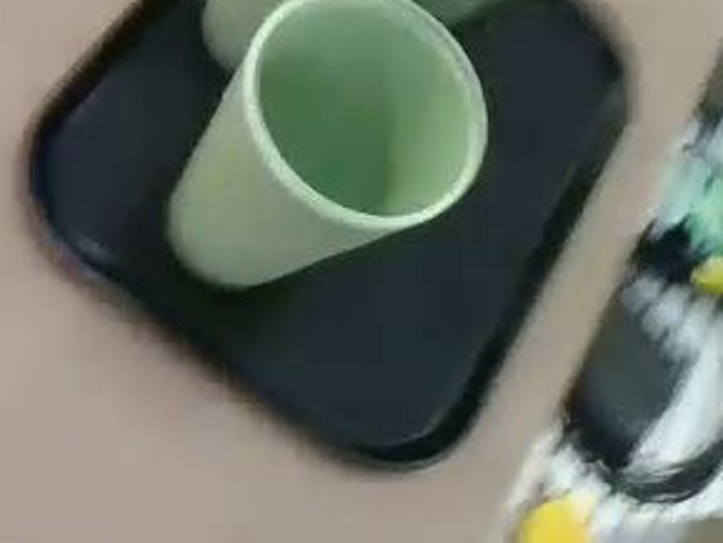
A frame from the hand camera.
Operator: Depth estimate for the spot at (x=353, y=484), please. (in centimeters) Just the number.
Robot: 44
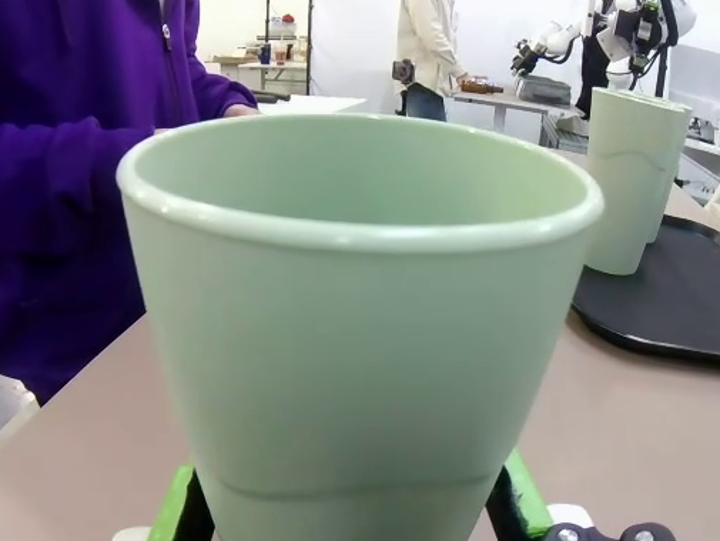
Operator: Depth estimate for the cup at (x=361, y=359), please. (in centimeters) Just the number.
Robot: 6
